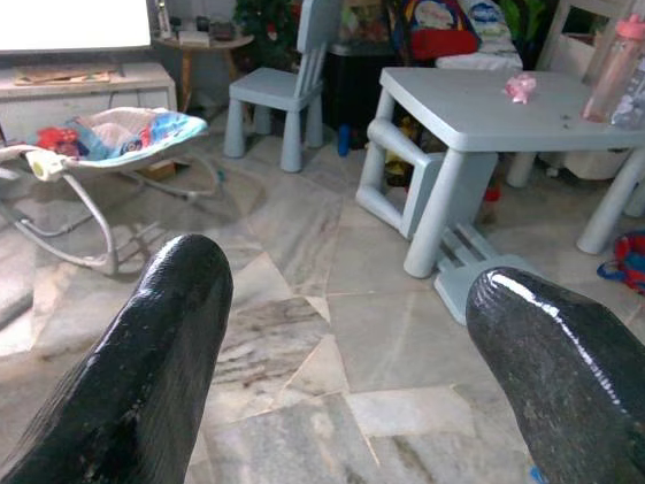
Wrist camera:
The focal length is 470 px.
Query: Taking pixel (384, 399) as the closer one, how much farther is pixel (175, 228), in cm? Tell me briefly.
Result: Depth difference is 38.8 centimetres.
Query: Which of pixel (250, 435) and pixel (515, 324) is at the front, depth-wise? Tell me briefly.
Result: Closer: pixel (515, 324)
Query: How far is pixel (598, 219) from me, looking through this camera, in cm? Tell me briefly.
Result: Its depth is about 151.0 centimetres.
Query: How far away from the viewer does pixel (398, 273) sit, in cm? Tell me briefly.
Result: The depth is 137.6 centimetres.
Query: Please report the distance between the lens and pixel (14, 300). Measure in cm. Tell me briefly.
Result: 113.9 centimetres, roughly.
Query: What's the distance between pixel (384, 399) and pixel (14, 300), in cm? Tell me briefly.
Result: The distance is about 91.5 centimetres.
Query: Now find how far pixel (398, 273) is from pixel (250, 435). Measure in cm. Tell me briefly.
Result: Just about 64.3 centimetres.
